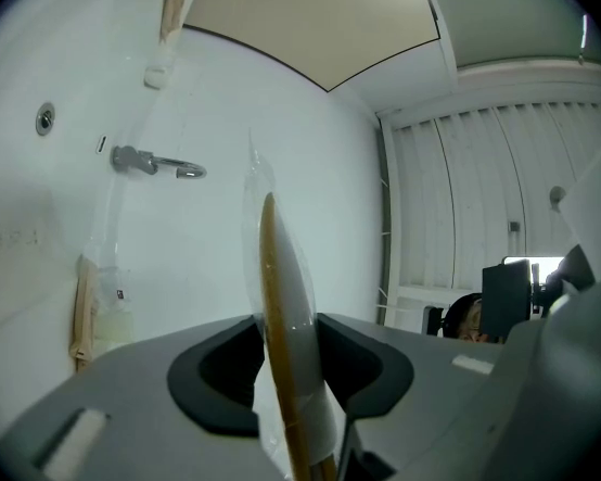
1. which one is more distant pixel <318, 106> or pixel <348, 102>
pixel <348, 102>
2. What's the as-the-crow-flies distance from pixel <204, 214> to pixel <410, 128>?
2.27 metres
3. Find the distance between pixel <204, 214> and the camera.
0.48 metres
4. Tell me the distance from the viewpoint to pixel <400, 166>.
1.61 metres
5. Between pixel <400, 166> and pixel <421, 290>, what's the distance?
1.32 metres
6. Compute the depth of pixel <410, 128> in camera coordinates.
1.50 metres
